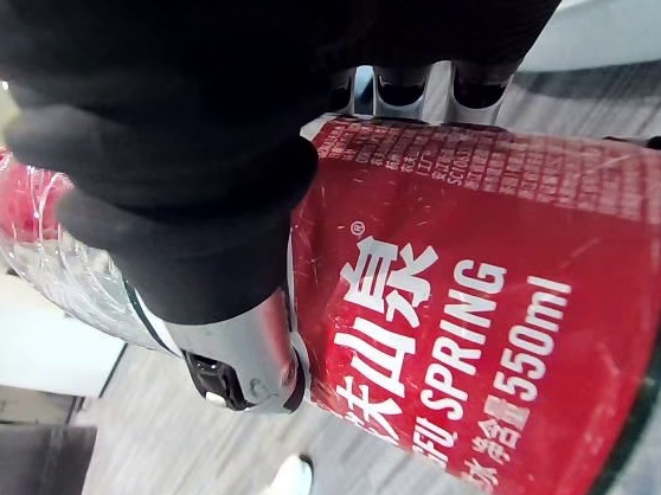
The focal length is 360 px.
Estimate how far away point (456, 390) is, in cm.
7.4
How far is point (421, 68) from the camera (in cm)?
9.4
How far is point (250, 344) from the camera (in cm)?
7.5
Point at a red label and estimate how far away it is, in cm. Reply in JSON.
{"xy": [481, 268], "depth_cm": 7.2}
